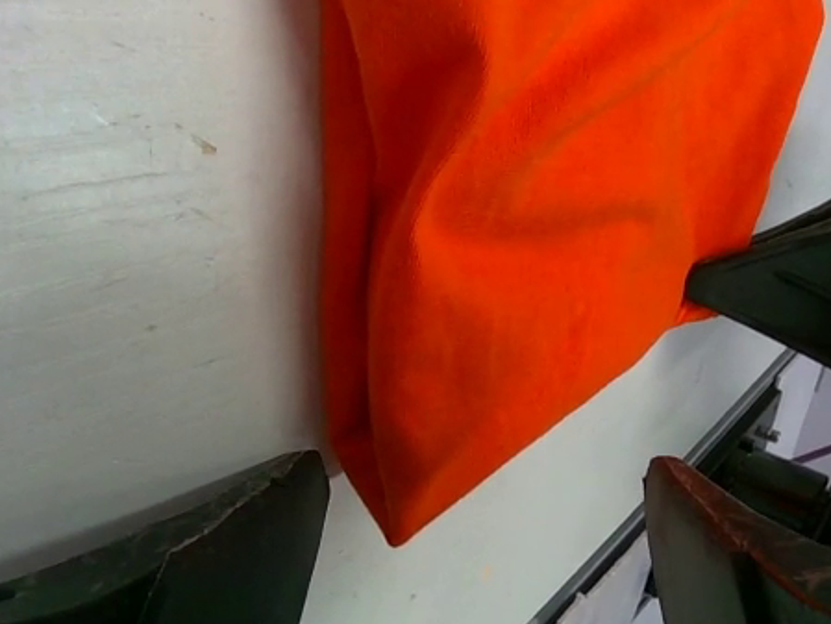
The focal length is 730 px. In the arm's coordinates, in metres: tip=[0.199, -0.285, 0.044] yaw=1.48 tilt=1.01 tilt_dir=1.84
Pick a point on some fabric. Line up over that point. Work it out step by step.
Fabric: at (558, 113)
Going straight down, the gripper lands at: (452, 458)
Offset right in the picture ≈ 0.026 m
Offset up in the picture ≈ 0.066 m
Picture right, in the arm's axes = (cos(yaw), sin(yaw)) = (cos(1.48), sin(1.48)) = (0.091, 0.996)
Picture up, in the arm's axes = (-sin(yaw), cos(yaw)) = (-0.996, 0.091)
Move = offset right × picture right + offset up × picture up = 0.026 × (0.091, 0.996) + 0.066 × (-0.996, 0.091) = (-0.063, 0.032) m
New position = tip + move = (0.199, -0.285) + (-0.063, 0.032) = (0.136, -0.253) m
Distance to move = √((-0.063)² + 0.032²) = 0.071 m
Lined up already (within 0.02 m)? 0.071 ≥ 0.02, so no
